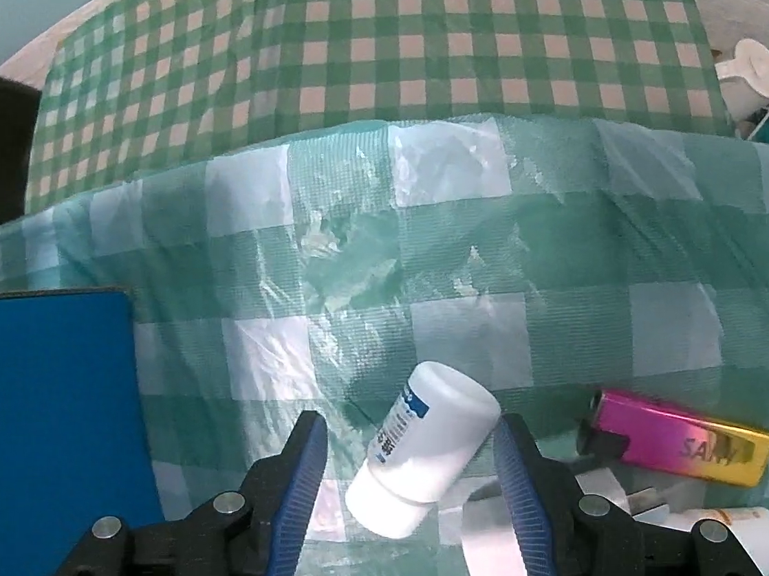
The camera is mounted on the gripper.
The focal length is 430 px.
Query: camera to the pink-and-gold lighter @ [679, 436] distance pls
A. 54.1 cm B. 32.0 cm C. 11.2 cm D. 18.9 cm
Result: C
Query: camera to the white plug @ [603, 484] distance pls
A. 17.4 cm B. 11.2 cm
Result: B
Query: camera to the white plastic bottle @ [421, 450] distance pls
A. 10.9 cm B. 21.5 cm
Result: A
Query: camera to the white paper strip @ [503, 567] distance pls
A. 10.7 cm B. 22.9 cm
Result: A
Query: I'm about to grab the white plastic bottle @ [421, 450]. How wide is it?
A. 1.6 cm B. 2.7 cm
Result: B
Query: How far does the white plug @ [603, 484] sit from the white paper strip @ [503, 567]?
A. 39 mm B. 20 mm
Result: A
